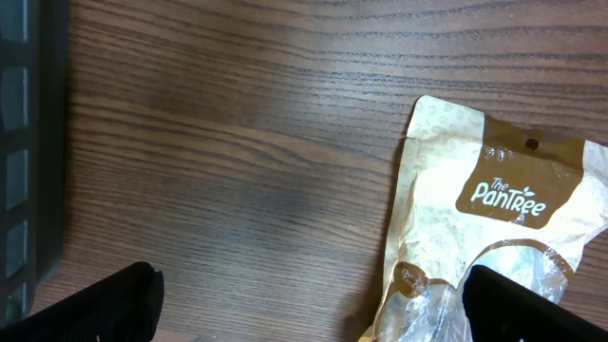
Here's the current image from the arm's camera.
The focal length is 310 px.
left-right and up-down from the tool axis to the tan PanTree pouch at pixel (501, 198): right 125 mm; down 28 mm
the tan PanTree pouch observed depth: 194 mm
